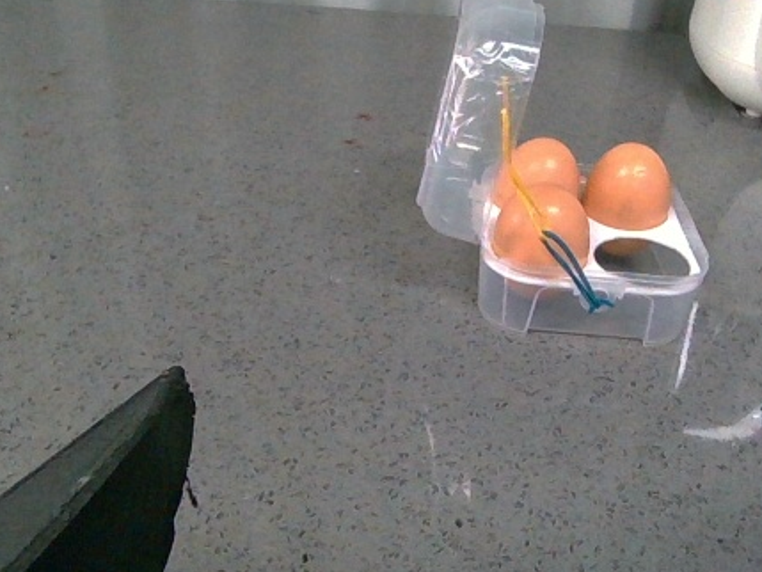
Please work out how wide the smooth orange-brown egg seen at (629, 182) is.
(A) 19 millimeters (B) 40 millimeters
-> B
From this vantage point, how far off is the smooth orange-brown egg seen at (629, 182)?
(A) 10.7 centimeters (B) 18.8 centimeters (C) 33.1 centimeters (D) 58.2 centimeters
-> C
